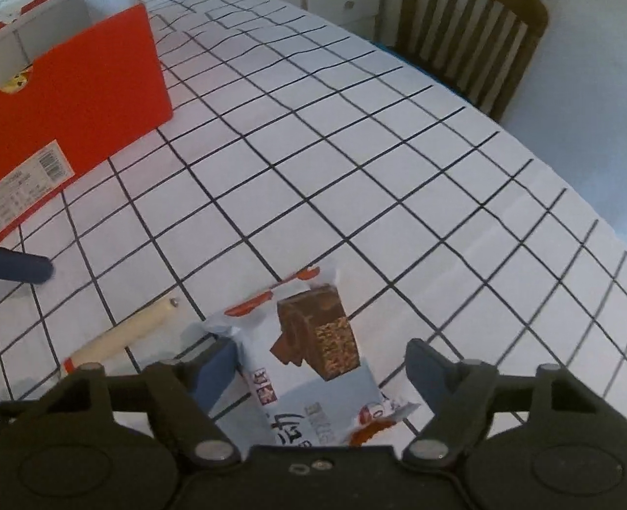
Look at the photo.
- Does the camera see point (205, 24) from a shorter distance than the snack packet seen at (311, 348)? Yes or no?
= no
- Which object, point (136, 11) or point (314, 133), has more distance to the camera?
= point (314, 133)
- Using depth, how far is point (293, 25) from the snack packet seen at (311, 348)? [m] Round it.
= 0.36
- If I'm looking through this camera, how far away is point (310, 47)? [m] Round it.
= 0.33
- how far is point (314, 133) from point (293, 175) in real life
[m] Round it.
= 0.05
- For this image, determine the depth of point (293, 175). [m] Round it.
= 0.24
- What is the Euclidean distance between point (177, 20) and point (205, 24)? [m] Round it.
= 0.05
